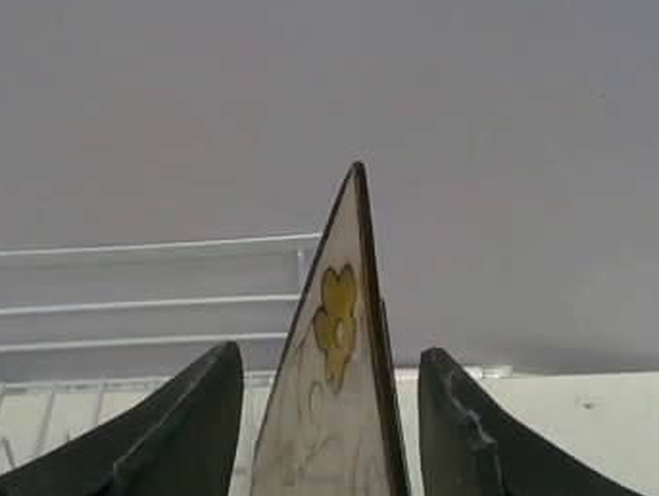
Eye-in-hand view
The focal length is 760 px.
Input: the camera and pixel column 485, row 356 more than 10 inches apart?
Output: Yes.
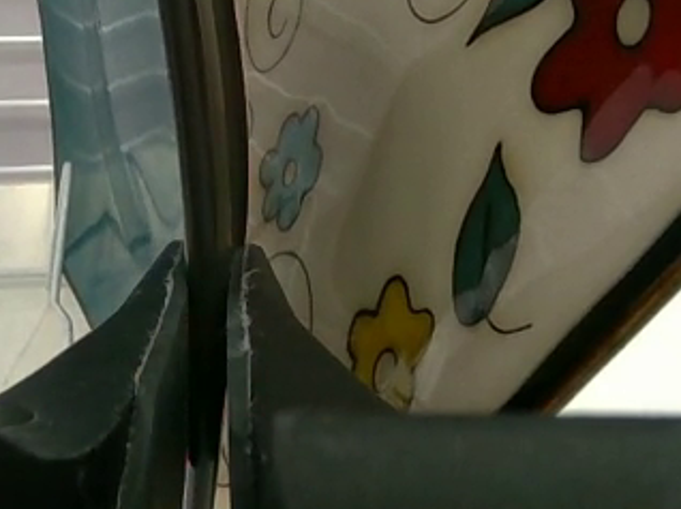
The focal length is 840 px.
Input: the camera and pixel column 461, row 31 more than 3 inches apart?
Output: Yes.
